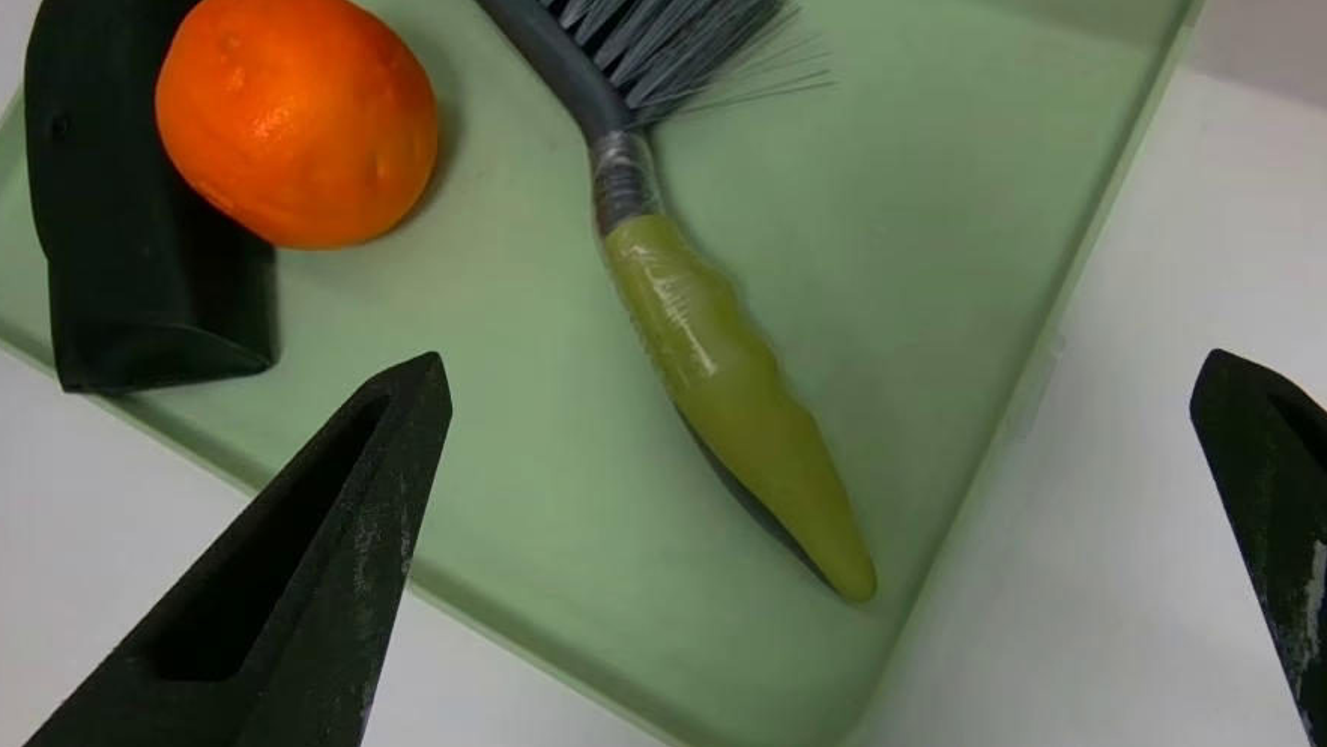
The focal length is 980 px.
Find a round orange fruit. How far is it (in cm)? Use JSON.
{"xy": [293, 108], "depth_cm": 25.6}
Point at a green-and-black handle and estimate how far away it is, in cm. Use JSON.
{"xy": [723, 356], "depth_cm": 25.1}
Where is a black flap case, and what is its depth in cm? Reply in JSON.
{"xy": [119, 179], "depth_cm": 30.1}
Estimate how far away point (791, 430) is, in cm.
24.6
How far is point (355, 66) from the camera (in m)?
0.264
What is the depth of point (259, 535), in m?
0.085
